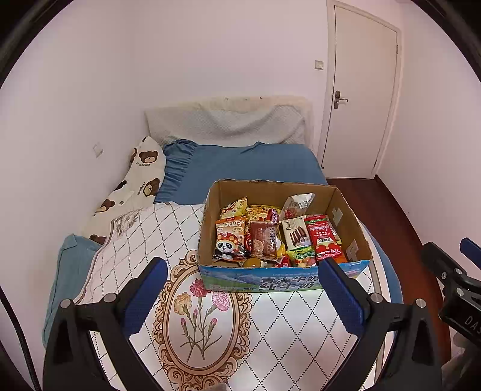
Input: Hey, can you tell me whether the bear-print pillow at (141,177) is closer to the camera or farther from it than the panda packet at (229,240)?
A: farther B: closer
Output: A
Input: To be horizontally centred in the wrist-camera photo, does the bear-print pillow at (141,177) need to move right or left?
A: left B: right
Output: B
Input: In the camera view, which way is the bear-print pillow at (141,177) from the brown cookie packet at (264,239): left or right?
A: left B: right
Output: A
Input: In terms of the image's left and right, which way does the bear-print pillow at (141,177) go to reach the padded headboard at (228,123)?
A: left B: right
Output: B
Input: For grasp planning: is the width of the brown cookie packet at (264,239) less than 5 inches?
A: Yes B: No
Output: A
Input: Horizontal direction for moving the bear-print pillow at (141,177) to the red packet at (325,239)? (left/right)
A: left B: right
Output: B
